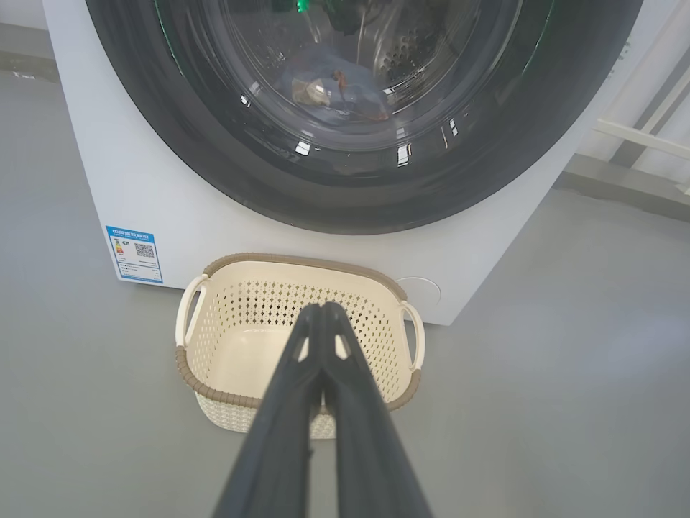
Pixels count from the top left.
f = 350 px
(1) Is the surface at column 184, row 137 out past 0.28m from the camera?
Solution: Yes.
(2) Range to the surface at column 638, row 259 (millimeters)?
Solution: 1049
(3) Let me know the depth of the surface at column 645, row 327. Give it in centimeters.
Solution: 80.5
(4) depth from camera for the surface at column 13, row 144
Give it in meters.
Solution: 0.788
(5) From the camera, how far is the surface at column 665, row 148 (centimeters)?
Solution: 134.5
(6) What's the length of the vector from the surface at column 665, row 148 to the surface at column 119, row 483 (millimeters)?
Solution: 1908
